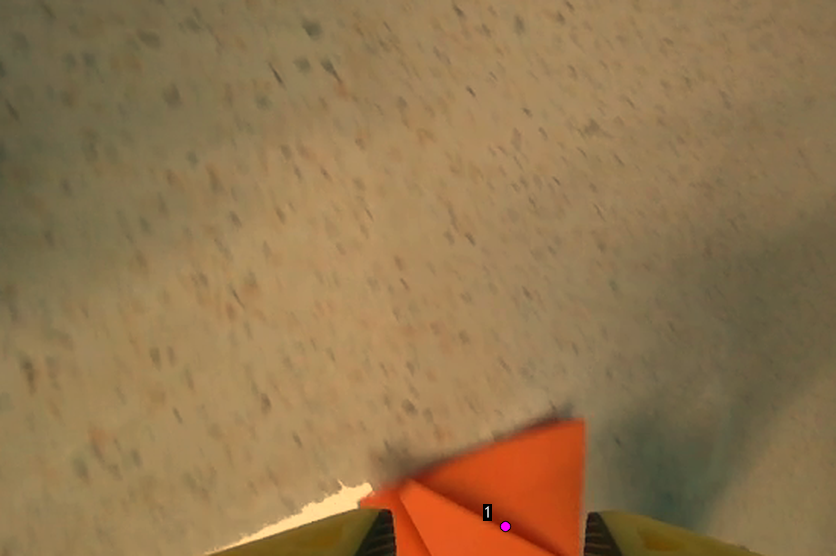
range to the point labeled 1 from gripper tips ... 13 centimetres
